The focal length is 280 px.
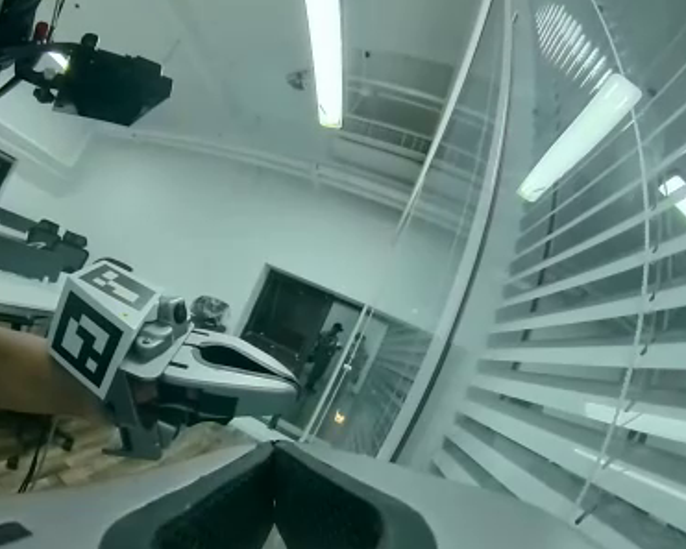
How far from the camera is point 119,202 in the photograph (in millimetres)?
3291

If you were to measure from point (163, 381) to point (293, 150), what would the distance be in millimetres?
3822

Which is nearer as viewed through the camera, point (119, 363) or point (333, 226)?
point (119, 363)

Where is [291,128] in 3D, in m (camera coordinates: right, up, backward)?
(-0.602, 1.908, -3.440)

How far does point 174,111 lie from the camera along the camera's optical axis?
11.479 ft

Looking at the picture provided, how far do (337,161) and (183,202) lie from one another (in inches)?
82.33

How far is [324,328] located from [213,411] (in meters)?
3.06

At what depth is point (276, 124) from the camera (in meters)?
3.44

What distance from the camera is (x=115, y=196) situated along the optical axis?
3.31 m

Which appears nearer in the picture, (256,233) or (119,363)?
(119,363)

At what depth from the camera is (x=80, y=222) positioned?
3158 mm

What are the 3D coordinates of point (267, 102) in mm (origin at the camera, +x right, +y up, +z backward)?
(-840, 2151, -3151)

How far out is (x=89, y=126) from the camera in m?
3.44

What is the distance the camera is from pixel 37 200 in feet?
9.73

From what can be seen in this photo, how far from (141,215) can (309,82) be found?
2.88 meters

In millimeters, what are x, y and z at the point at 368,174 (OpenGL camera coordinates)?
(327, 1183, -3342)

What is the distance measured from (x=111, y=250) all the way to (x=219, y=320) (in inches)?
96.55

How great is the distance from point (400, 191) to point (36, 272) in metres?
3.67

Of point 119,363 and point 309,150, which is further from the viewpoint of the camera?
point 309,150

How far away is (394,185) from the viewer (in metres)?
3.31

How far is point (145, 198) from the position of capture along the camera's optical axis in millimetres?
3338
